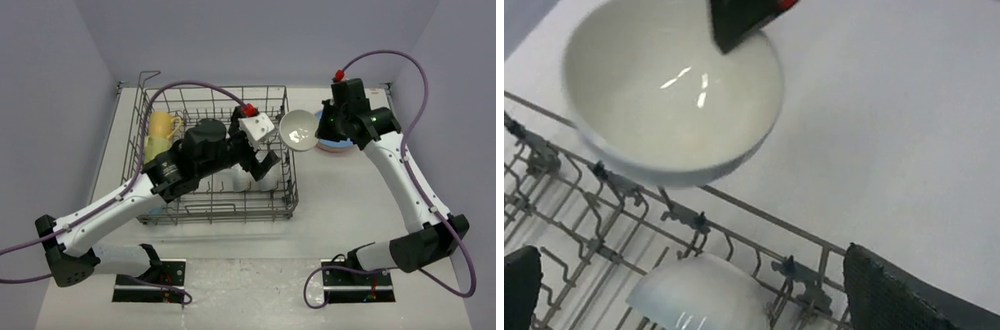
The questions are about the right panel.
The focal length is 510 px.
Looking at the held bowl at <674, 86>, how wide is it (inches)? about 4.7 in
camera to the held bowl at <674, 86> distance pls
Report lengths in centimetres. about 31.3 cm
